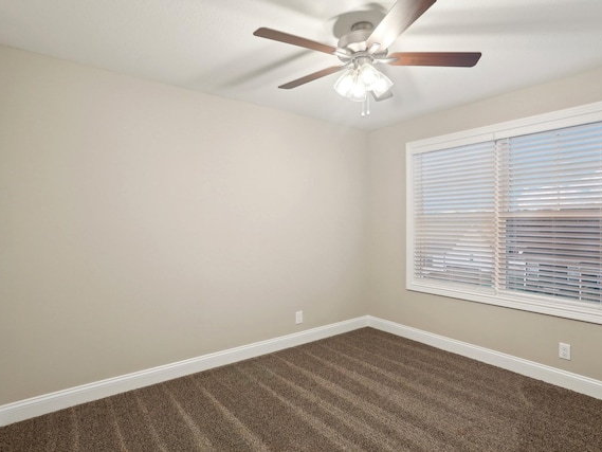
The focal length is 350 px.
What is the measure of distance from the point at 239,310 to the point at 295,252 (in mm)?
865

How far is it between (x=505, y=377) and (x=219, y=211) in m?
2.94

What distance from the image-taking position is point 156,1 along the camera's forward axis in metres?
1.90

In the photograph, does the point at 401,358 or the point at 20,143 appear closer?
the point at 20,143

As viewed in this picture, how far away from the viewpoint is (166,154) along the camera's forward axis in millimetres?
2993

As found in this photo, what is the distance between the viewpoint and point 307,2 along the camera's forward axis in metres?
1.88

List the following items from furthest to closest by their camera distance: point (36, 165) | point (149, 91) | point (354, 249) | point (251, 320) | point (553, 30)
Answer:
point (354, 249), point (251, 320), point (149, 91), point (36, 165), point (553, 30)

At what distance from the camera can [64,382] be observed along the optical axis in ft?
8.44

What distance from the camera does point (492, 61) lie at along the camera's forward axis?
2.53m

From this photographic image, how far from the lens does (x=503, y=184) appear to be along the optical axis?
318 centimetres

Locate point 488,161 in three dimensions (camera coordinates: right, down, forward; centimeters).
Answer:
(181, -62, 330)

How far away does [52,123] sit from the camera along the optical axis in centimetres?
252

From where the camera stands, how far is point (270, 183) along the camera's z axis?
3.63 m

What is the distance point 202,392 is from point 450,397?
76.0 inches

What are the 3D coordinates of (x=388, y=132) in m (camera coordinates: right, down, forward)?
(1.08, -1.14, 4.22)

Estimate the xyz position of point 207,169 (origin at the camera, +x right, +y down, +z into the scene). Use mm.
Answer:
(-849, -513, 3214)

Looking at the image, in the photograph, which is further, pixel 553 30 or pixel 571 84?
pixel 571 84

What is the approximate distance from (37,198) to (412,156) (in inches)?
138

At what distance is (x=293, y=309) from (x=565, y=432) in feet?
8.05

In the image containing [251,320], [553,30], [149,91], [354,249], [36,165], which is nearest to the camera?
[553,30]

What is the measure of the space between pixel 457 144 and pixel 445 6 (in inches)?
72.8

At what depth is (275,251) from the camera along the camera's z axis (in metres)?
3.67
